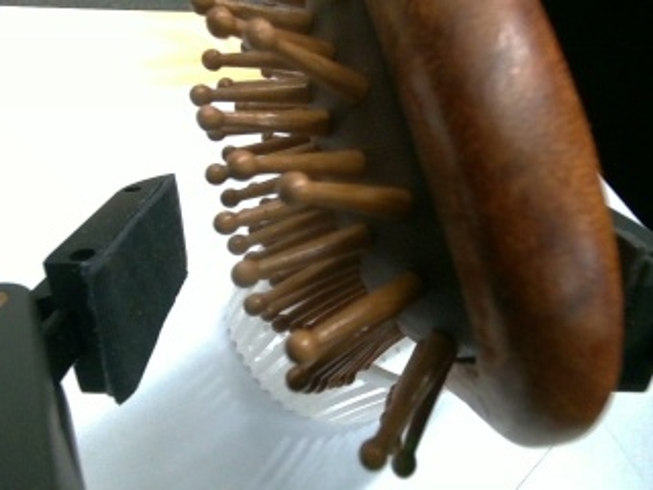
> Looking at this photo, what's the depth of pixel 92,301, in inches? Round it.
3 inches
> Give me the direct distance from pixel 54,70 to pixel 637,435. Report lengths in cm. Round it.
44 centimetres
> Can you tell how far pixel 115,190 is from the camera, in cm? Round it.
22 centimetres
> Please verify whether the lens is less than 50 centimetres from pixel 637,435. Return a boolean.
true
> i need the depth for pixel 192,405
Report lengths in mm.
190 millimetres
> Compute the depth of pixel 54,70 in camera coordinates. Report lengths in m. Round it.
0.26 metres
